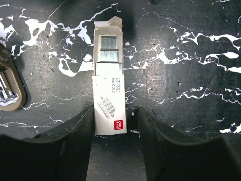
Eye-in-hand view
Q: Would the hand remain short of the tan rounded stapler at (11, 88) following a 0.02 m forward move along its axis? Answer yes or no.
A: no
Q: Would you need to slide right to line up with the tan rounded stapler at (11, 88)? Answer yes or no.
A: no
